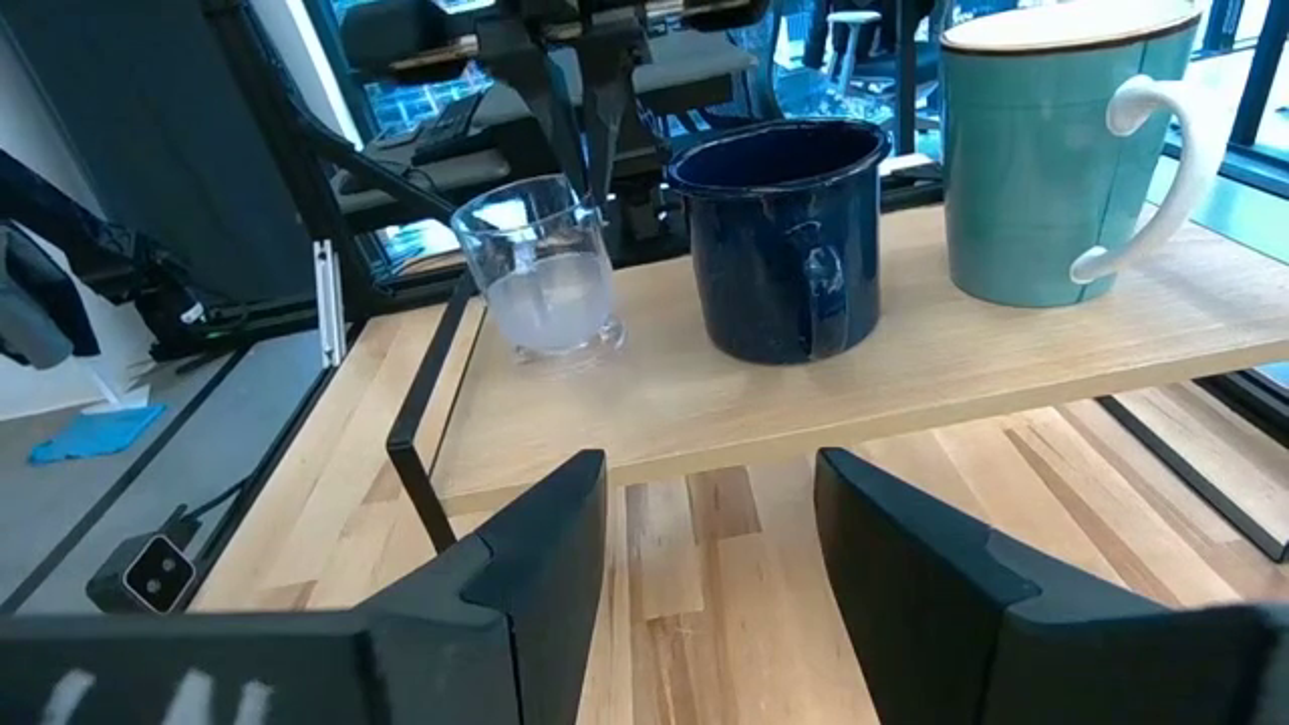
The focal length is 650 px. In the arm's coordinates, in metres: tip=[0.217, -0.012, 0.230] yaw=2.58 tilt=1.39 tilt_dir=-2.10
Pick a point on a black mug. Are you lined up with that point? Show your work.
Black mug: pixel (782, 238)
Where the gripper would land if lowered straight down: below the picture
Gap right in the picture ≈ 0.038 m
Gap up in the picture ≈ 0.173 m
Picture right, in the arm's axes = (cos(yaw), sin(yaw)) = (cos(2.58), sin(2.58)) = (-0.846, 0.533)
Picture up, in the arm's axes = (-sin(yaw), cos(yaw)) = (-0.533, -0.846)
Move = gap right × picture right + gap up × picture up = 0.038 × (-0.846, 0.533) + 0.173 × (-0.533, -0.846) = (-0.124, -0.126) m
Goal = tip + move = (0.217, -0.012) + (-0.124, -0.126) = (0.093, -0.138) m
Distance to move = √((-0.124)² + (-0.126)²) = 0.177 m
Lined up (within 0.02 m)? 0.177 ≥ 0.02, so no
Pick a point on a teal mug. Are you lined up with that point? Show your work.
Teal mug: pixel (1058, 150)
Where the gripper would land if lowered straight down: below the picture
Gap right in the picture ≈ 0.155 m
Gap up in the picture ≈ 0.188 m
Picture right, in the arm's axes = (cos(yaw), sin(yaw)) = (cos(2.58), sin(2.58)) = (-0.846, 0.533)
Picture up, in the arm's axes = (-sin(yaw), cos(yaw)) = (-0.533, -0.846)
Move = gap right × picture right + gap up × picture up = 0.155 × (-0.846, 0.533) + 0.188 × (-0.533, -0.846) = (-0.231, -0.076) m
Goal = tip + move = (0.217, -0.012) + (-0.231, -0.076) = (-0.014, -0.088) m
Distance to move = √((-0.231)² + (-0.076)²) = 0.243 m
Lined up (within 0.02 m)? 0.243 ≥ 0.02, so no
